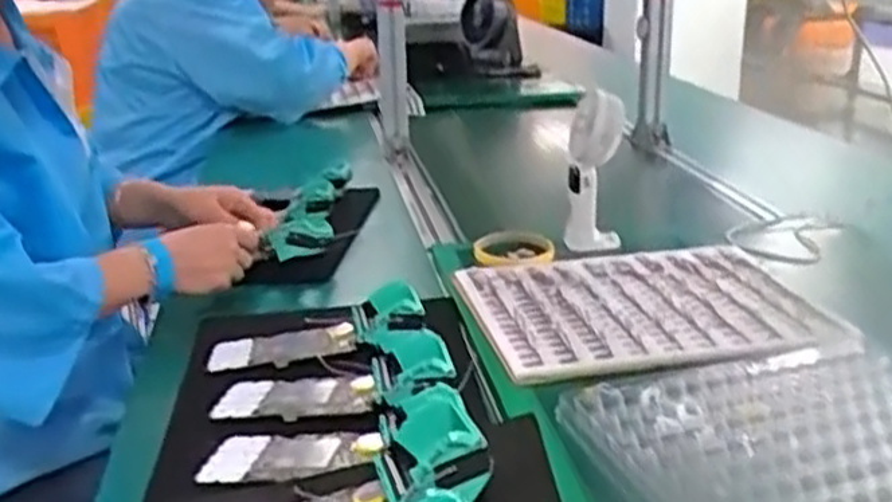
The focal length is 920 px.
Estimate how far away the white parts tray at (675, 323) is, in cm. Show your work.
Edges: (498, 357), (851, 326)
Real size ≈ 34.6 cm
Apparent size = √((851 − 498)² + (357 − 326)²) = 354 px
Depth = focal length × real size / apparent size = 920 × 34.6 / 354 = 89.9 cm
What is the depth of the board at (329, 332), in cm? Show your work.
Edges: (209, 372), (419, 298)
Real size ≈ 21.0 cm
Apparent size = √((419 − 209)² + (372 − 298)²) = 223 px
Depth = focal length × real size / apparent size = 920 × 21.0 / 223 = 86.6 cm
